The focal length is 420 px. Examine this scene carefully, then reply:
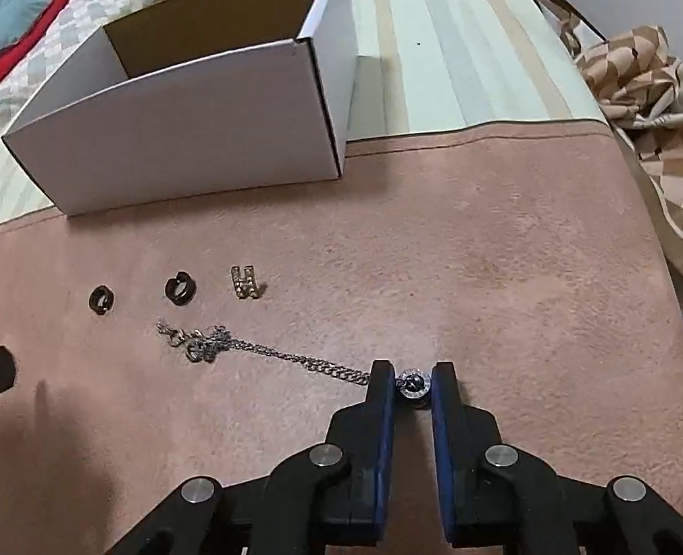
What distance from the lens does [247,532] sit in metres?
0.069

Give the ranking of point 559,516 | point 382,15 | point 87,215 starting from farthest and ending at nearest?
point 382,15, point 87,215, point 559,516

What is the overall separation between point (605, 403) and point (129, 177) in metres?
0.226

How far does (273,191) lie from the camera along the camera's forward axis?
0.188 metres

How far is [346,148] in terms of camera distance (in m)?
0.194

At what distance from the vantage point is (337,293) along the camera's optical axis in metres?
0.153

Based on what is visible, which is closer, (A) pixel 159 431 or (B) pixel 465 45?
(A) pixel 159 431

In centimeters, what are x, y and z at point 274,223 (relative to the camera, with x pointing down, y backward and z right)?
(-2.3, -17.7, -2.9)

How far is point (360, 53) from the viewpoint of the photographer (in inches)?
9.71

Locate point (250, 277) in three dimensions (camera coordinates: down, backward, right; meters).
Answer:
(0.000, -0.162, -0.036)

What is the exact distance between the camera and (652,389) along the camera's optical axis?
10.8cm

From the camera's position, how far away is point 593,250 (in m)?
0.140

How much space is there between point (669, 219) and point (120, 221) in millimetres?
585

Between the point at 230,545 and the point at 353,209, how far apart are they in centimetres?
13.5

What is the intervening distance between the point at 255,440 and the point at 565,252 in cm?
13.2

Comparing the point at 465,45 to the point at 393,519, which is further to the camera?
the point at 465,45

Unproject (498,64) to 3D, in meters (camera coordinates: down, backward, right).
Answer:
(-0.127, -0.211, 0.089)

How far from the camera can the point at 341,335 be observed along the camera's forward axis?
14.4 centimetres

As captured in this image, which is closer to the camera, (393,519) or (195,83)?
(393,519)

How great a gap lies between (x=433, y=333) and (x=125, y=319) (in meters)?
0.131

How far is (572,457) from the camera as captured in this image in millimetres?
105

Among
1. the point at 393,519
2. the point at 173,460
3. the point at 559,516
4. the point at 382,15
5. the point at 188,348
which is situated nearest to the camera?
the point at 559,516

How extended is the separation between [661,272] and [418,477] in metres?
0.121
